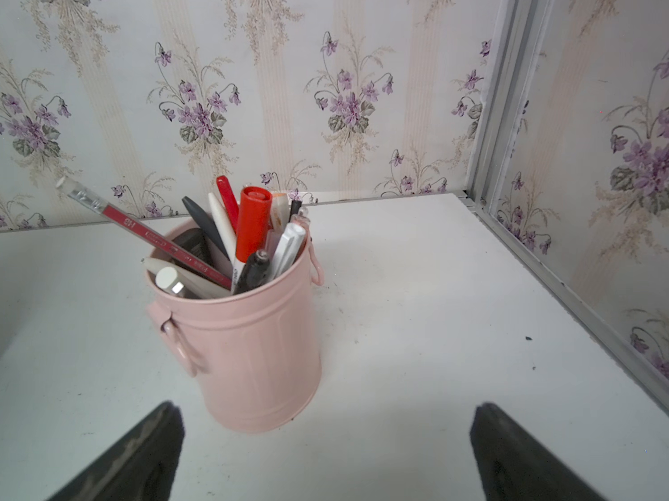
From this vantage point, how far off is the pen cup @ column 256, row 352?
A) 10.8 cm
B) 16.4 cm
B
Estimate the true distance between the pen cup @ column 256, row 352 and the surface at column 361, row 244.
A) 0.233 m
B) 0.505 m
A
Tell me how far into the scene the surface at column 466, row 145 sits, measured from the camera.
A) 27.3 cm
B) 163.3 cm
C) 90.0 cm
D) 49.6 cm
D
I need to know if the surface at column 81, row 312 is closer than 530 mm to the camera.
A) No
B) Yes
B
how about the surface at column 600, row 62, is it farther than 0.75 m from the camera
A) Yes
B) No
B
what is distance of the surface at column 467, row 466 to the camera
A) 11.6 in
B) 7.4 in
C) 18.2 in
B
